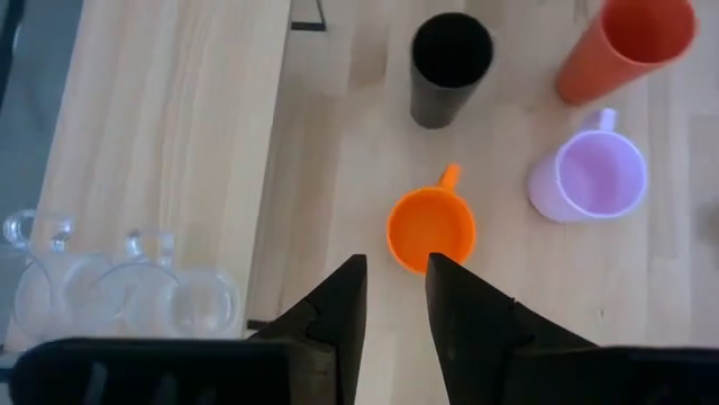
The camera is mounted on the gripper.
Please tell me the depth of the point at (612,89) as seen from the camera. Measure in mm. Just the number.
391
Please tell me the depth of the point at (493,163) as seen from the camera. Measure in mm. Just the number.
448
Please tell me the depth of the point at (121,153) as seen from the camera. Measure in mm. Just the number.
321
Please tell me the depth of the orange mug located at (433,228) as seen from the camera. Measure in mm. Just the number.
409
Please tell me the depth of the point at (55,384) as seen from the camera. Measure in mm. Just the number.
36
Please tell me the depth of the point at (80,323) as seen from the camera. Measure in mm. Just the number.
298
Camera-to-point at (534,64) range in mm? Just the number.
463
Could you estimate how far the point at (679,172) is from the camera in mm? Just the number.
433
